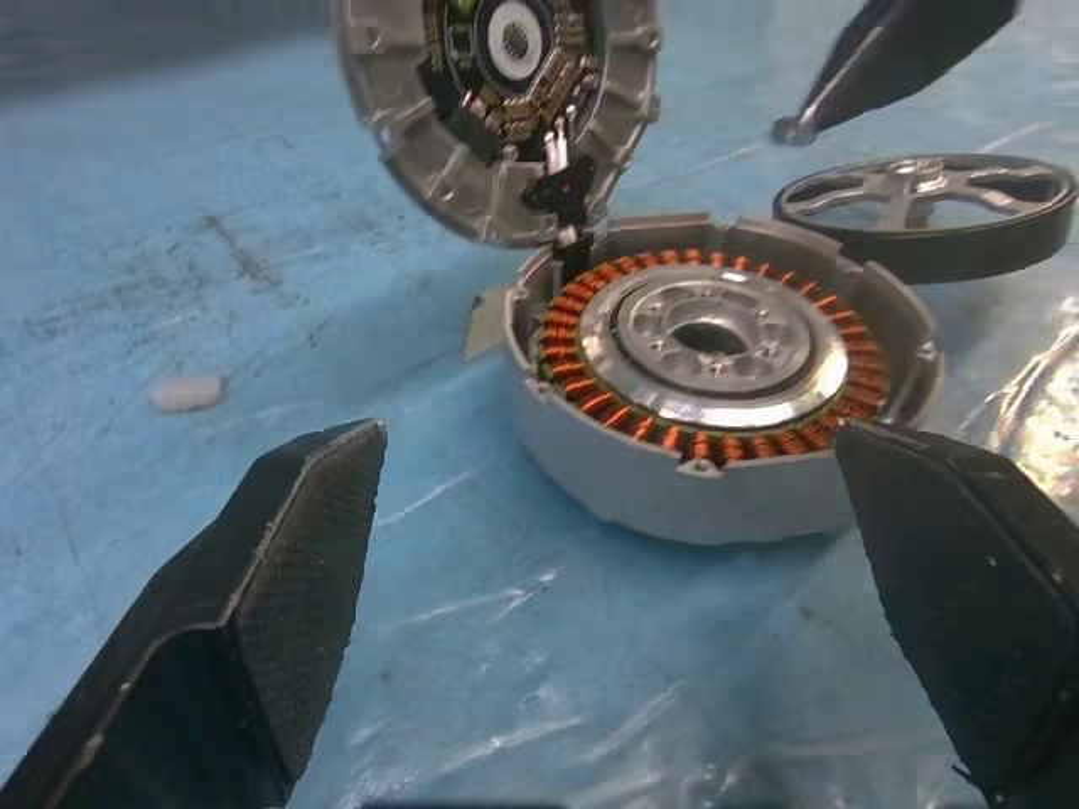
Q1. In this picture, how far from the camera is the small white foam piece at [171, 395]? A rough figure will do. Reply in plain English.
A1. The estimated depth of the small white foam piece at [171, 395] from the camera is 17 cm.

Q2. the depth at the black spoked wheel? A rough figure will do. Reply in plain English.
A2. The black spoked wheel sits 20 cm from the camera.

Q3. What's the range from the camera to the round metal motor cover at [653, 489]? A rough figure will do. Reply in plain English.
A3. The range from the camera to the round metal motor cover at [653, 489] is 13 cm.

